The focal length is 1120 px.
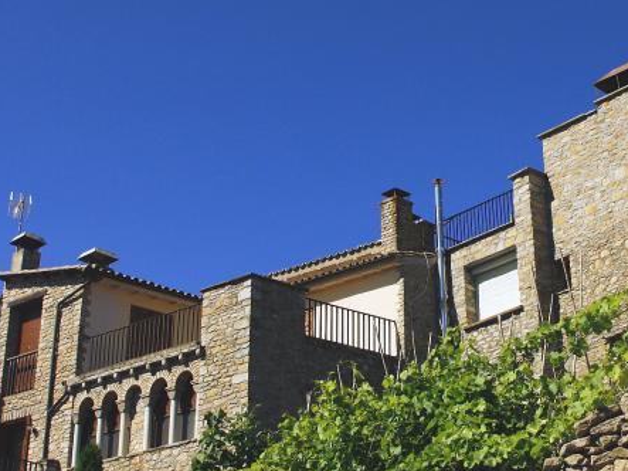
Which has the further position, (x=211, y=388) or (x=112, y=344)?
(x=112, y=344)

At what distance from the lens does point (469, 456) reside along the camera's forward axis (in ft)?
27.3

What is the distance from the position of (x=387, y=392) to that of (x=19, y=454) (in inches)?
790

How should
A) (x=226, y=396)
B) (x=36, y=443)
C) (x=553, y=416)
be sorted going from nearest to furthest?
1. (x=553, y=416)
2. (x=226, y=396)
3. (x=36, y=443)

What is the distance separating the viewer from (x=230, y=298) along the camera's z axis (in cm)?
2322

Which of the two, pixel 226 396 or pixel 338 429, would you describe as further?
pixel 226 396

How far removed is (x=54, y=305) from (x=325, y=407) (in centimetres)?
1942

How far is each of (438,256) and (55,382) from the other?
9353 mm

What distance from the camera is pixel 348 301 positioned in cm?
2755

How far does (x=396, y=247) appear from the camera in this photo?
27403 mm

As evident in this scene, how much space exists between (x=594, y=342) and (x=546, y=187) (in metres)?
5.17

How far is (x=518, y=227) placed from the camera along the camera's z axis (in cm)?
2464

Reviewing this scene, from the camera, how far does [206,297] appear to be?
23.7 m

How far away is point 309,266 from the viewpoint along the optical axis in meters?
29.3

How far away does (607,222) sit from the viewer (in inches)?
909

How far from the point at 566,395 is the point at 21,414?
70.4 feet

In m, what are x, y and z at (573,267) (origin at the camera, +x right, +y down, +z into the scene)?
(5.53, 0.70, 23.56)

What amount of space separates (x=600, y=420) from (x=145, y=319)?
20.9m

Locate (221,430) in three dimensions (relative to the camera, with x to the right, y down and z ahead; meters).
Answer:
(-1.46, 3.15, 18.75)

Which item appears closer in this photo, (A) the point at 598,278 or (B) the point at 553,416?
(B) the point at 553,416

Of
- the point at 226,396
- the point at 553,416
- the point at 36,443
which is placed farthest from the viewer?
the point at 36,443

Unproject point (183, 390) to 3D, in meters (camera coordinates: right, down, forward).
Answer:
(-2.62, 3.17, 23.74)

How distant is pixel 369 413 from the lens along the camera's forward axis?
375 inches
